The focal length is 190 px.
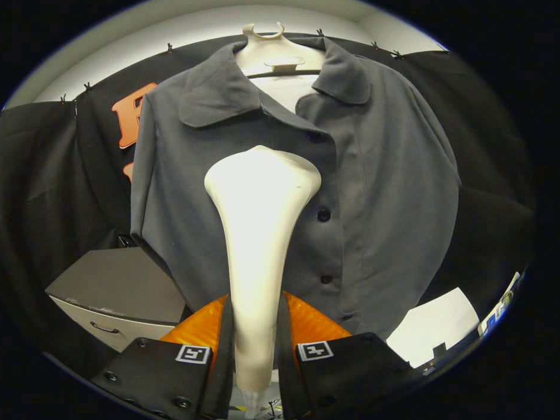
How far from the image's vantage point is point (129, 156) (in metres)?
0.738

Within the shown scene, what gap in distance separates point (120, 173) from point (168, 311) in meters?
0.963

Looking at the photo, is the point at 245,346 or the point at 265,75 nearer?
the point at 245,346

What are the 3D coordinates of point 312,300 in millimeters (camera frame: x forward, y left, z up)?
(247, -50, -146)

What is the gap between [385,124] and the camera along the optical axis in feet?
0.660

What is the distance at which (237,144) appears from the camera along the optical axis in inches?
7.70

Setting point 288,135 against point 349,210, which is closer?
point 288,135

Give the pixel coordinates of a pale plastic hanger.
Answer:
[266,41]

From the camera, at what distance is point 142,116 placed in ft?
0.588

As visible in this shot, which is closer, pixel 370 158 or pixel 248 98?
pixel 248 98

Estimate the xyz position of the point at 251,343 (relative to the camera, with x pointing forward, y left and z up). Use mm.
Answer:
(104, 16, -106)

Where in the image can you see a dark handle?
[97,327]

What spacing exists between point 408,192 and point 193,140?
0.916 ft

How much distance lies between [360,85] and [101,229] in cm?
134.7

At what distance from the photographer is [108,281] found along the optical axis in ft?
1.013

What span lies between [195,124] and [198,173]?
0.067 metres

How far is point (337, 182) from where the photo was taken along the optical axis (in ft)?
0.695

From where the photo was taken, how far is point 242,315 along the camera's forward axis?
0.357 ft

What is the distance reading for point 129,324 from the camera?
0.711 ft
